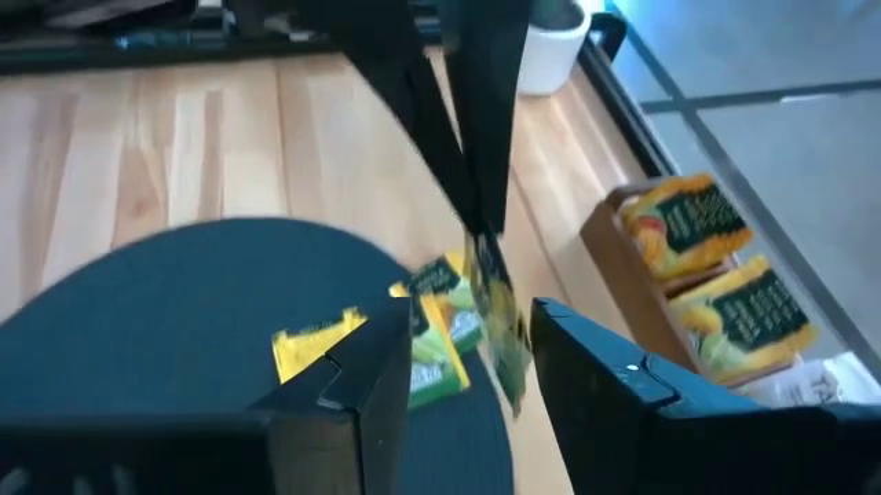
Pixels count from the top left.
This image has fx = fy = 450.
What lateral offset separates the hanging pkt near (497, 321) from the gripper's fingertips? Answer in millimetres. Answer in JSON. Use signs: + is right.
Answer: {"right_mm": 7}
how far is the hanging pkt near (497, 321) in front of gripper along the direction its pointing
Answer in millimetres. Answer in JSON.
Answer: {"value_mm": 16}
